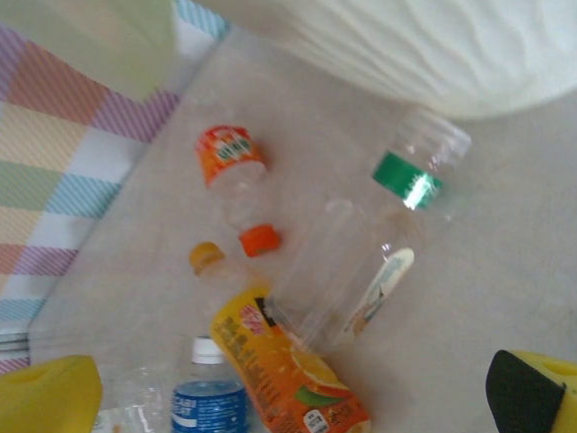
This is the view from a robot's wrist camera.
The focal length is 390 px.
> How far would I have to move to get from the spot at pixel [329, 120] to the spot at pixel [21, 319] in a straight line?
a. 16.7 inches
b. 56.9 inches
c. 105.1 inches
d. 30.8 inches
d
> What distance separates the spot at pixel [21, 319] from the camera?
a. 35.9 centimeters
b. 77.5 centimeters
b
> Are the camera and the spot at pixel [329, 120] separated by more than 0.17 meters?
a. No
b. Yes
b
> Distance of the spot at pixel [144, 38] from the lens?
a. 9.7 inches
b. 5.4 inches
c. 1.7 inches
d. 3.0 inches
b
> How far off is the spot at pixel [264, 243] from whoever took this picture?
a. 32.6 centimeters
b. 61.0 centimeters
a
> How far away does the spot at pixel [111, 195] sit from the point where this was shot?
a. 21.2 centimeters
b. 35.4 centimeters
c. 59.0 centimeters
c
